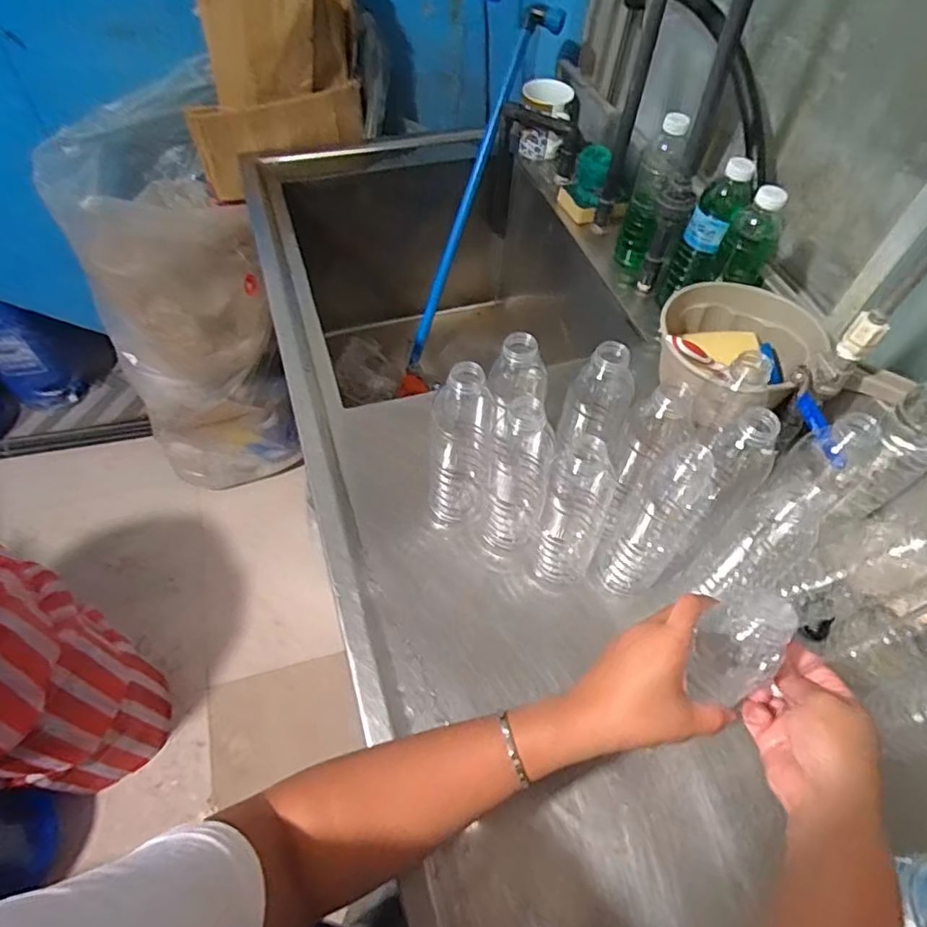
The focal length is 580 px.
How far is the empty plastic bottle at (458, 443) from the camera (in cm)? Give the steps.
Edges: (472, 361), (442, 527)
True span ≈ 16.5 cm
Span in pixels = √((472 − 442)² + (527 − 361)²) = 169 px
Distance = focal length × true span / span in pixels = 580 × 16.5 / 169 = 56.6 cm
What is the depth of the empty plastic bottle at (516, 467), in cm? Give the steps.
Edges: (535, 397), (494, 559)
True span ≈ 15.9 cm
Span in pixels = √((535 − 494)² + (559 − 397)²) = 167 px
Distance = focal length × true span / span in pixels = 580 × 15.9 / 167 = 55.2 cm
